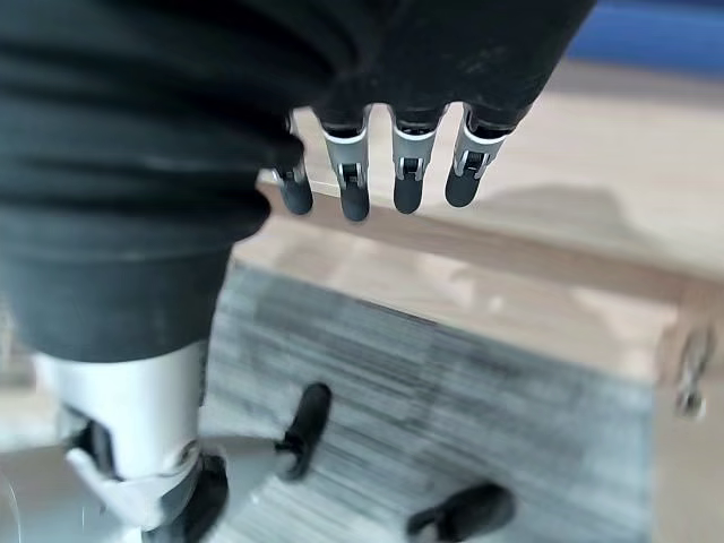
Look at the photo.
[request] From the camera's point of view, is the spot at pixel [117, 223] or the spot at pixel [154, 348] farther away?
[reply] Looks like the spot at pixel [154, 348].
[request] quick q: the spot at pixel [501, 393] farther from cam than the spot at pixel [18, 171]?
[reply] Yes.
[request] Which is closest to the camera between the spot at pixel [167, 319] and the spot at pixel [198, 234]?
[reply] That's the spot at pixel [198, 234].
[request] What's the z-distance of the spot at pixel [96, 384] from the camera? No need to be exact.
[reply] 135mm.
